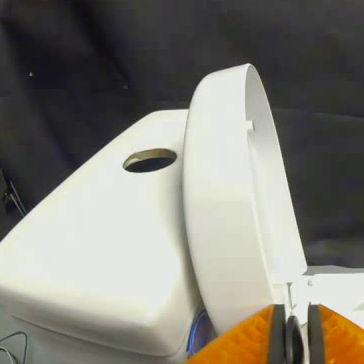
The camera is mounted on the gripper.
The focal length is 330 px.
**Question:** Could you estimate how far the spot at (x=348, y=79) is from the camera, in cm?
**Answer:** 72.3 cm.

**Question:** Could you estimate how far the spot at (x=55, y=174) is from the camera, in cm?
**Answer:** 110.9 cm.

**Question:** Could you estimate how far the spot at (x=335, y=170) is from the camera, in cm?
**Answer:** 87.4 cm.

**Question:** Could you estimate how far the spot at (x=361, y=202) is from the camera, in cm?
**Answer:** 92.2 cm.

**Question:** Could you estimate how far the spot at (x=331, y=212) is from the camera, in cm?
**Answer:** 96.1 cm.

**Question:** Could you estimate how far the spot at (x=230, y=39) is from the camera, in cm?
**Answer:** 73.6 cm.

